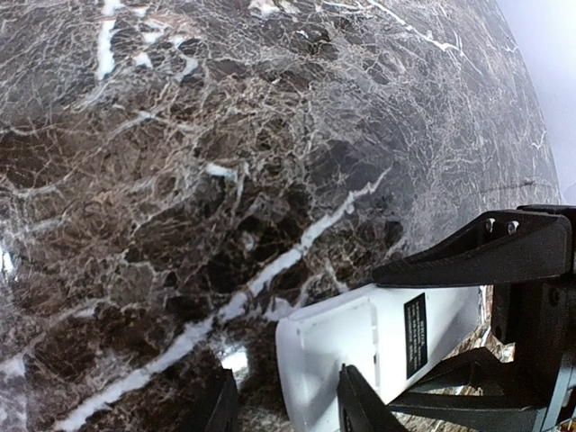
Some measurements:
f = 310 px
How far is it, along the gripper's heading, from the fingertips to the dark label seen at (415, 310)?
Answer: 0.031 meters
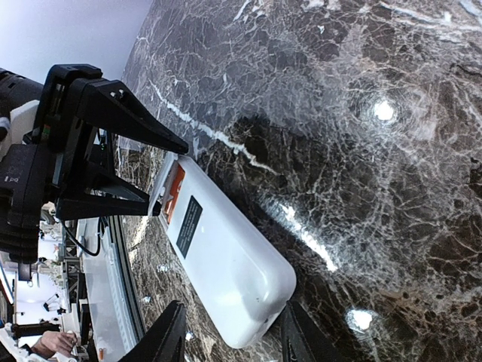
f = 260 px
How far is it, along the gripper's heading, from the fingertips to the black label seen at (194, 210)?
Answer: 0.066 meters
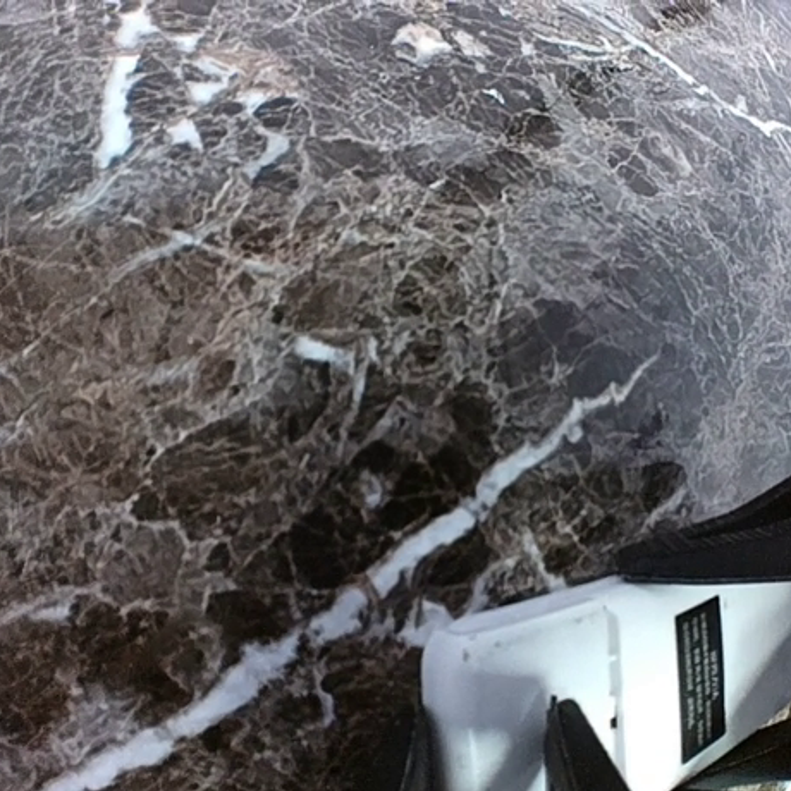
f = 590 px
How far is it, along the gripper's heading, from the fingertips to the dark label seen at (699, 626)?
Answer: 0.027 meters
